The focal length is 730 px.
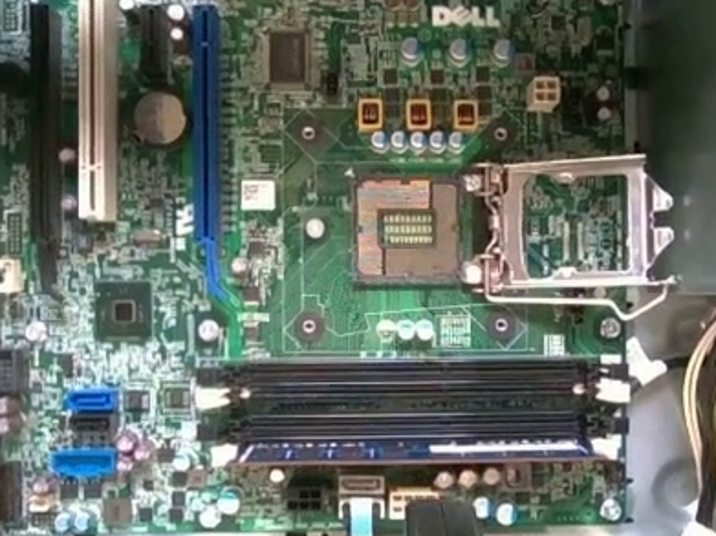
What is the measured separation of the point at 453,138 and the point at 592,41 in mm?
69

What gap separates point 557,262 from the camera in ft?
0.929

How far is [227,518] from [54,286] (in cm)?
11.2

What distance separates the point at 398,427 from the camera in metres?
0.276

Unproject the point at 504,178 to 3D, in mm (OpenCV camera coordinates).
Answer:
(57, -35, 280)

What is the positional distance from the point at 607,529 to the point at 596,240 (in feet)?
0.391

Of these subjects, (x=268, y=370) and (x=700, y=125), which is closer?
(x=700, y=125)

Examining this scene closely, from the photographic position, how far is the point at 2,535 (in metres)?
0.285

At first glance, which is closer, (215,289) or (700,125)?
(700,125)

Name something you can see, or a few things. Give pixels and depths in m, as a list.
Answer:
- open processor socket (407, 225): 0.283 m
- ram (416, 447): 0.266 m

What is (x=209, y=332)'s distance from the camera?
0.925 ft

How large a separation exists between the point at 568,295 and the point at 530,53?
95mm

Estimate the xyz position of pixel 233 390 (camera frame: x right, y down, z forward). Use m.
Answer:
(-0.046, 0.046, 0.271)

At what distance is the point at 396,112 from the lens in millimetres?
286

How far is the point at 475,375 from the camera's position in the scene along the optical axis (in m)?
0.277

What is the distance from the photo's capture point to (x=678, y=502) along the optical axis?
0.290 metres

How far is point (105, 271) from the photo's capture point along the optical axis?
11.24 inches
